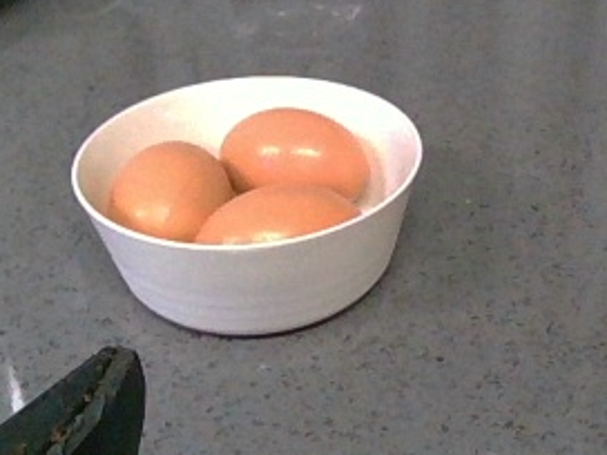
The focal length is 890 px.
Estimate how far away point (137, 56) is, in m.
0.503
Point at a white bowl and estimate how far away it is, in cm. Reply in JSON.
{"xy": [268, 288], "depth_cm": 27.3}
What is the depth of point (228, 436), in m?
0.258
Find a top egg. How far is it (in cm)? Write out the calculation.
Location: (277, 146)
Edges: (222, 146), (364, 157)
Apparent size = sqrt((364 - 222)**2 + (157 - 146)**2) = 142 px
Actual size ~ 5.4 cm
Distance from the camera = focal length * actual size / apparent size = 890 * 5.4 / 142 = 33.8 cm
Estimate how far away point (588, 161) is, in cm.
40.1
